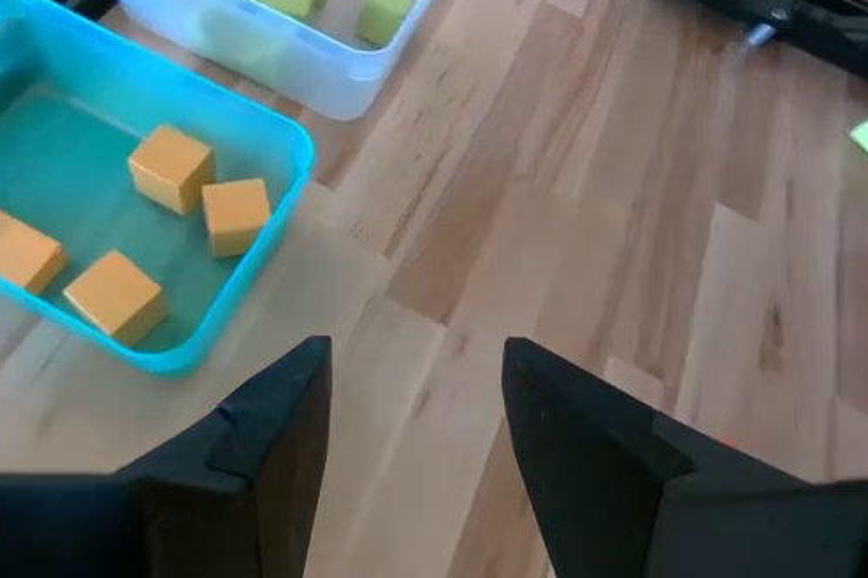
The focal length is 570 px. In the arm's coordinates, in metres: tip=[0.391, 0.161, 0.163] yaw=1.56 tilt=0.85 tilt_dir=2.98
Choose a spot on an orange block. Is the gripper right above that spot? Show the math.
Orange block: pixel (169, 158)
Going straight down, the gripper lands at: (337, 485)
Error right in the image ~ -0.092 m
Error up in the image ~ 0.146 m
Image right, in the arm's axes = (cos(yaw), sin(yaw)) = (cos(1.56), sin(1.56)) = (0.011, 1.000)
Image up, in the arm's axes = (-sin(yaw), cos(yaw)) = (-1.000, 0.011)
Move = error right * image right + error up * image up = -0.092 * (0.011, 1.000) + 0.146 * (-1.000, 0.011) = (-0.147, -0.090) m
Target = tip + move = (0.391, 0.161) + (-0.147, -0.090) = (0.244, 0.071) m
Length of the move = sqrt((-0.147)**2 + (-0.090)**2) = 0.172 m
Lined up (within 0.02 m)? 0.172 >= 0.02, so no
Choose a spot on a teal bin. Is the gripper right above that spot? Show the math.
Teal bin: pixel (2, 106)
Going straight down, the gripper lands at: (337, 485)
Error right in the image ~ -0.192 m
Error up in the image ~ 0.190 m
Image right, in the arm's axes = (cos(yaw), sin(yaw)) = (cos(1.56), sin(1.56)) = (0.011, 1.000)
Image up, in the arm's axes = (-sin(yaw), cos(yaw)) = (-1.000, 0.011)
Move = error right * image right + error up * image up = -0.192 * (0.011, 1.000) + 0.190 * (-1.000, 0.011) = (-0.192, -0.190) m
Target = tip + move = (0.391, 0.161) + (-0.192, -0.190) = (0.199, -0.029) m
Length of the move = sqrt((-0.192)**2 + (-0.190)**2) = 0.270 m
Lined up (within 0.02 m)? 0.270 >= 0.02, so no
